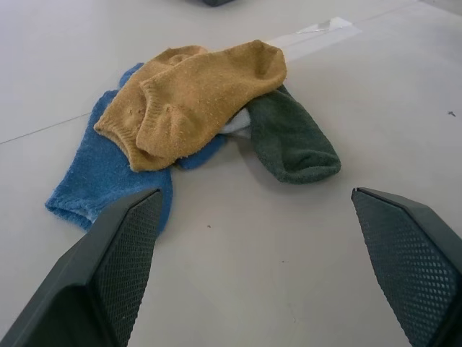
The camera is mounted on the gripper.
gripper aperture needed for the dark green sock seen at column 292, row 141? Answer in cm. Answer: About 9.2 centimeters.
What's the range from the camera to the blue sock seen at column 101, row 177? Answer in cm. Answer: Depth: 21.3 centimeters.
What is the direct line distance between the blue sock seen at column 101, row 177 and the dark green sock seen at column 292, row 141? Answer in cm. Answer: Around 15.2 centimeters, point to point.
